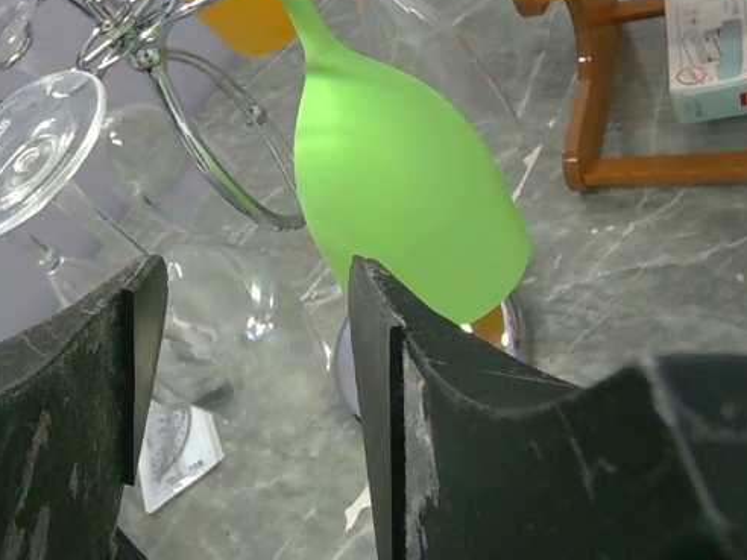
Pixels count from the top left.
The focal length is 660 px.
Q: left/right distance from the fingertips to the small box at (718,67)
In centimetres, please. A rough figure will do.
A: 29 cm right
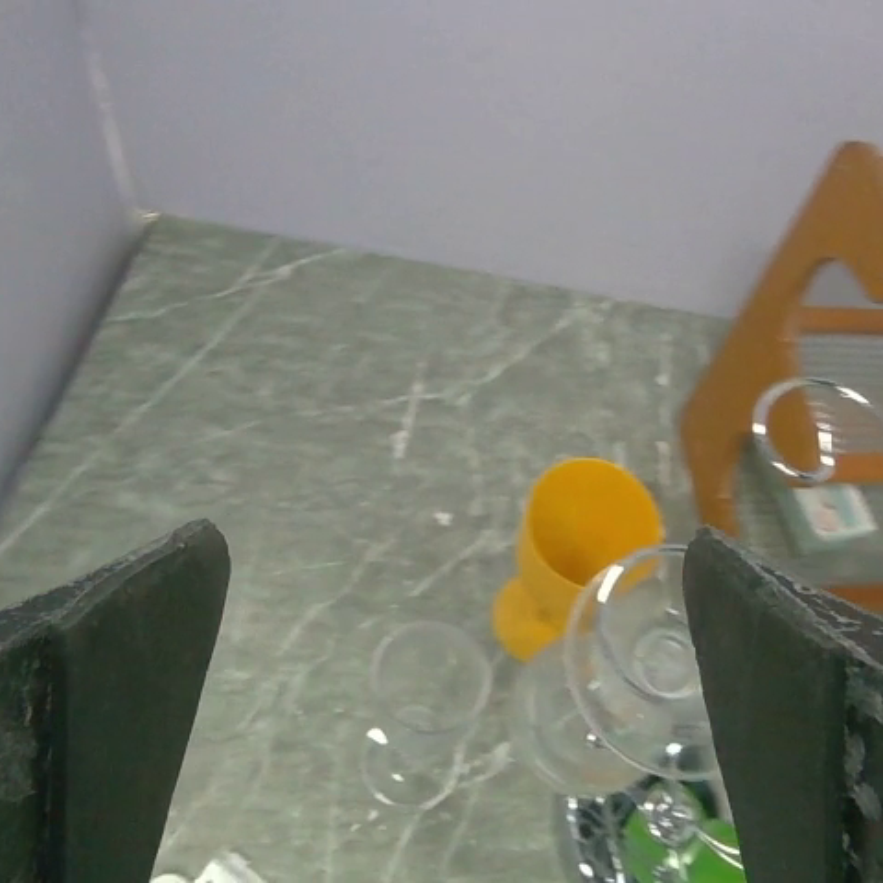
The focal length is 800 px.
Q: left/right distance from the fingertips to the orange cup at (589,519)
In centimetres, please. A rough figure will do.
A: 7 cm right
